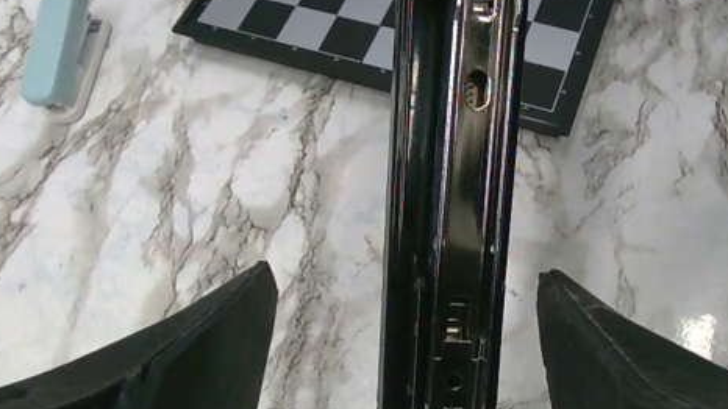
The gripper needs to line up with the pale-blue mini stapler; what side-to-side move does that take?
left: 268mm
how far do the fingers have to go forward to get to the pale-blue mini stapler
about 316mm
